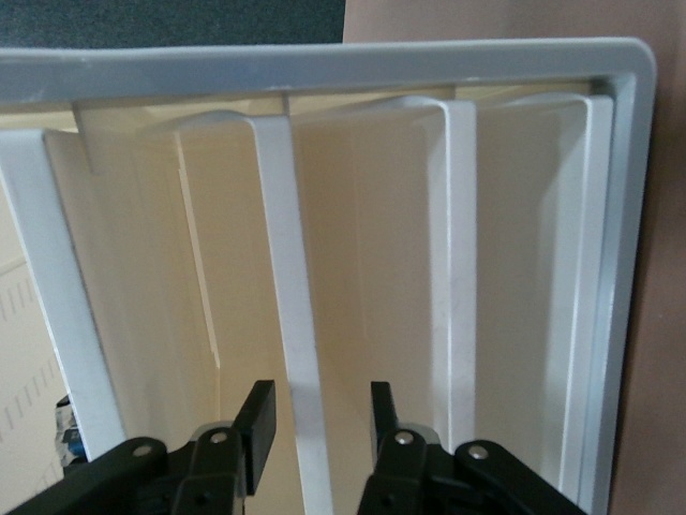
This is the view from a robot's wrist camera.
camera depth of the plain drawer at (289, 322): 14.7 cm
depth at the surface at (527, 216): 21.8 cm
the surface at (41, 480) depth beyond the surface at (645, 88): 4.3 cm
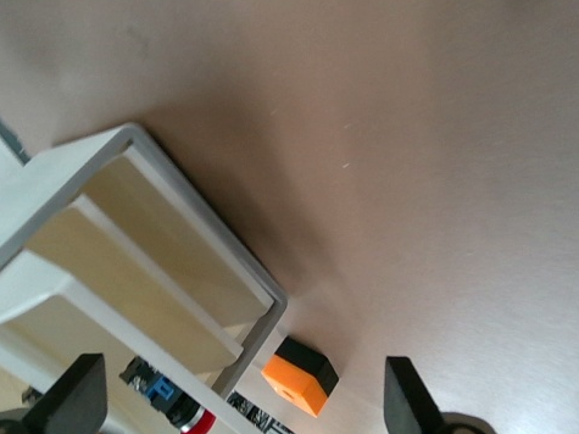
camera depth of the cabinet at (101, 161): 41.5 cm
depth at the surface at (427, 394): 12.7 cm
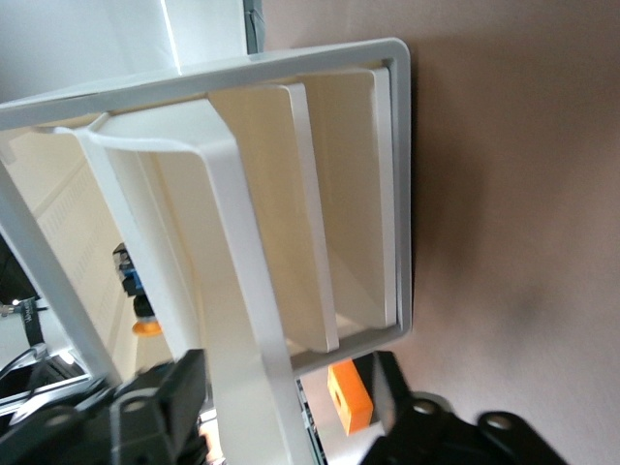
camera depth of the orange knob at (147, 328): 32.5 cm
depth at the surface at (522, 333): 24.1 cm
